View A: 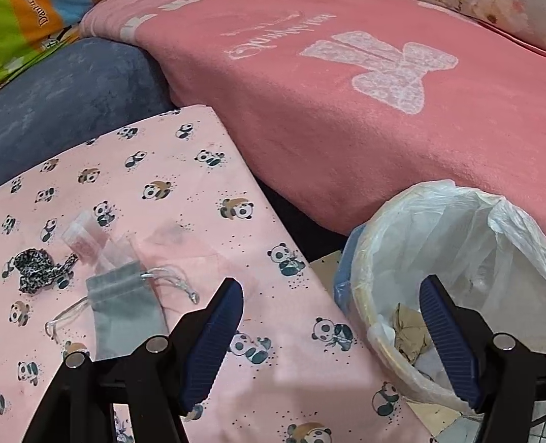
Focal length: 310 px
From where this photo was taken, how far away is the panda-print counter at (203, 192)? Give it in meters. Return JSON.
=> {"estimate_m": 0.335}
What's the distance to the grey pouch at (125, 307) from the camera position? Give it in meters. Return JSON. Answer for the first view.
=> {"estimate_m": 0.249}
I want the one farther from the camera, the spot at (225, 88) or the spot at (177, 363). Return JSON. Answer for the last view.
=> {"estimate": "spot at (225, 88)"}
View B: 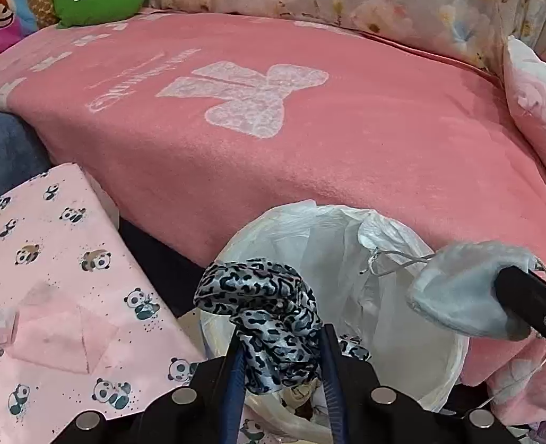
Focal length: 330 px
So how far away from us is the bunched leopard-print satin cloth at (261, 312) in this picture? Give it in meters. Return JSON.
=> {"estimate_m": 0.105}
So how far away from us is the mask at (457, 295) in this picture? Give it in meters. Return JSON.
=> {"estimate_m": 0.127}
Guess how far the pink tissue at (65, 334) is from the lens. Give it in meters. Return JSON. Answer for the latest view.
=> {"estimate_m": 0.243}
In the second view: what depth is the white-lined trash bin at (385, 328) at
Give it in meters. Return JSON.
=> {"estimate_m": 0.380}
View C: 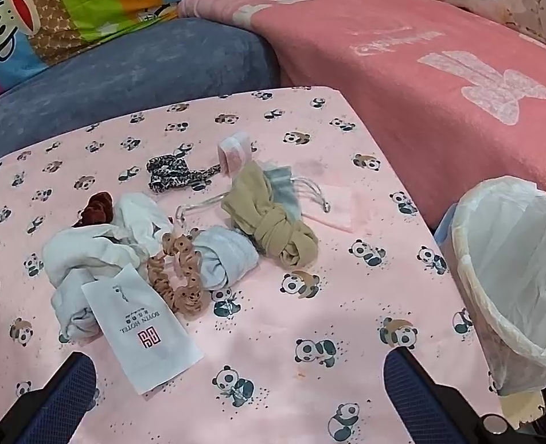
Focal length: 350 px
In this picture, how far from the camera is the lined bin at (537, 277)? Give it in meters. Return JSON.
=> {"estimate_m": 0.411}
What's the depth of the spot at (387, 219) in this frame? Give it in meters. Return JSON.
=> {"estimate_m": 0.367}
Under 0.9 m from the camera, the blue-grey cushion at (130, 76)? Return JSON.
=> {"estimate": true}
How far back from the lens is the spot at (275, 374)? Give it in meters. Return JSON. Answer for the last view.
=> {"estimate_m": 0.266}
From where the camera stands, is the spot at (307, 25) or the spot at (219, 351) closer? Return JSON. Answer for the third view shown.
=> {"estimate": "spot at (219, 351)"}
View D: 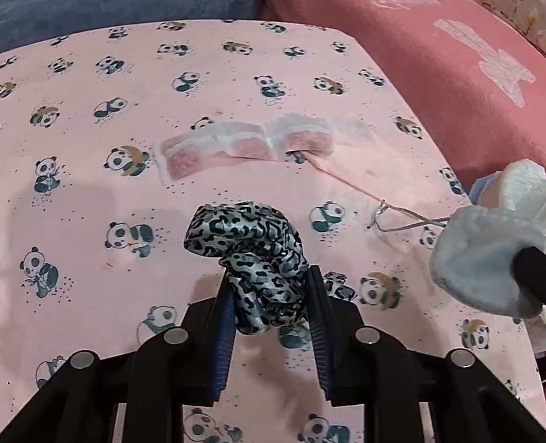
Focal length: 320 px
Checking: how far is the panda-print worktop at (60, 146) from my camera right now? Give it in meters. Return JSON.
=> {"estimate_m": 0.219}
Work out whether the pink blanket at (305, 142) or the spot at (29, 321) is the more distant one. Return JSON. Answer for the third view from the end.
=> {"estimate": "pink blanket at (305, 142)"}
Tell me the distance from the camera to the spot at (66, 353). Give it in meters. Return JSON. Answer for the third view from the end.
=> {"estimate_m": 0.231}
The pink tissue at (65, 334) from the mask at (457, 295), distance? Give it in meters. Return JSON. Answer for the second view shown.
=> {"estimate_m": 0.305}
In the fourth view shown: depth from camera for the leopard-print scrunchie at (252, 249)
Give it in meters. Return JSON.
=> {"estimate_m": 0.106}
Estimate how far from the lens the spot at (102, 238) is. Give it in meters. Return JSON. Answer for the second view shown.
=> {"estimate_m": 0.322}
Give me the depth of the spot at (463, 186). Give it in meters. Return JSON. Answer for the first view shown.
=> {"estimate_m": 0.309}
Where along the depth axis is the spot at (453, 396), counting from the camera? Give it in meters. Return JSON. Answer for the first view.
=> {"estimate_m": 0.184}
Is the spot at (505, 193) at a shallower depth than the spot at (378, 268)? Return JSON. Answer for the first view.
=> {"estimate": true}
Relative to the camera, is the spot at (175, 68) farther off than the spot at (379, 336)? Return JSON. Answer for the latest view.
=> {"estimate": true}
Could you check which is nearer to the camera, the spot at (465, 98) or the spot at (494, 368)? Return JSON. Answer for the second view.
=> {"estimate": "spot at (494, 368)"}
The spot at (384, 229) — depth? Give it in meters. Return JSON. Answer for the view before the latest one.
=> {"estimate_m": 0.358}
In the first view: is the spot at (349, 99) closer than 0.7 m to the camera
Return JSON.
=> {"estimate": true}
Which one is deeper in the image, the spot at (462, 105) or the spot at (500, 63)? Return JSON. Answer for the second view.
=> {"estimate": "spot at (500, 63)"}
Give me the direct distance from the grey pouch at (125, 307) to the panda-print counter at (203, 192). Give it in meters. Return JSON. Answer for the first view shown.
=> {"estimate_m": 0.148}
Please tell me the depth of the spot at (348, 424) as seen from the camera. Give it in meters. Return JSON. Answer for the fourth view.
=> {"estimate_m": 0.169}
